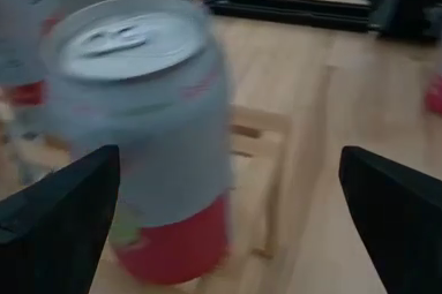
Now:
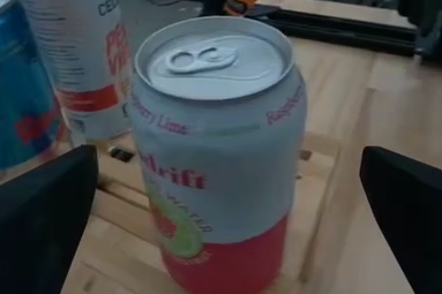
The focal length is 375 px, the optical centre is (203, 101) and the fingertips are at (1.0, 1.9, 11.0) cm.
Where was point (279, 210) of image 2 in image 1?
[213, 189]
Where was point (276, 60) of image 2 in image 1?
[192, 35]
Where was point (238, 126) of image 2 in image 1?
[150, 104]
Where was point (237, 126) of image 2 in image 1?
[150, 104]
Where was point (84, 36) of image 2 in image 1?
[16, 26]
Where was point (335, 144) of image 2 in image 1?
[285, 120]
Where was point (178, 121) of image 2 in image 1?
[91, 104]
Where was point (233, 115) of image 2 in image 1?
[145, 93]
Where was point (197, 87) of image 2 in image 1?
[107, 66]
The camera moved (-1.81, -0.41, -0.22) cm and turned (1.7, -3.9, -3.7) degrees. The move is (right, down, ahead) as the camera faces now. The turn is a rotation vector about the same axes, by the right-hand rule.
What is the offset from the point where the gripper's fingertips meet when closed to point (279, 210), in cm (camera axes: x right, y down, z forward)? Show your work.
Same point in image 1: (213, 189)
Lens distortion: small
With the camera's turn undone = (213, 189) rotated by (-1.7, 3.9, 3.7) degrees = (233, 202)
Disparity in x = 233 - 279 = -46 px
Pixels from centre = 233 - 203 = 30 px
Depth = (focal length * move right - pixels from centre * move ahead) / disparity = (375 * (-1.81) - 30 * (-0.22)) / (-46) = (-678.75 - (-6.6)) / (-46) = -672.15 / (-46) = 14.6 cm
Right of the camera = (x - centre x) * depth / focal length = (279 - 203) * 14.6 / 375 = 3.0 cm
Down from the camera = (y - centre y) * depth / focal length = (210 - 101) * 14.6 / 375 = 4.2 cm
From the fingertips = (right, down, depth) - fingertips = (3.0, 4.2, 14.6) - (1.0, 1.9, 11.0) = (2.0, 2.3, 3.6) cm
Is that point where the fingertips would close? no
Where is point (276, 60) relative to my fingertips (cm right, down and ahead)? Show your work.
Same point in image 1: (192, 35)
Lens distortion: small
With the camera's turn undone = (192, 35) rotated by (-1.7, 3.9, 3.7) degrees = (221, 47)
Disparity in x = 221 - 276 = -55 px
Pixels from centre = 221 - 203 = 18 px
Depth = (focal length * move right - pixels from centre * move ahead) / disparity = (375 * (-1.81) - 18 * (-0.22)) / (-55) = (-678.75 - (-3.96)) / (-55) = -674.79 / (-55) = 12.3 cm
Right of the camera = (x - centre x) * depth / focal length = (276 - 203) * 12.3 / 375 = 2.4 cm
Down from the camera = (y - centre y) * depth / focal length = (60 - 101) * 12.3 / 375 = -1.3 cm
From the fingertips = (right, down, depth) - fingertips = (2.4, -1.3, 12.3) - (1.0, 1.9, 11.0) = (1.4, -3.2, 1.3) cm
Is that point where the fingertips would close? no
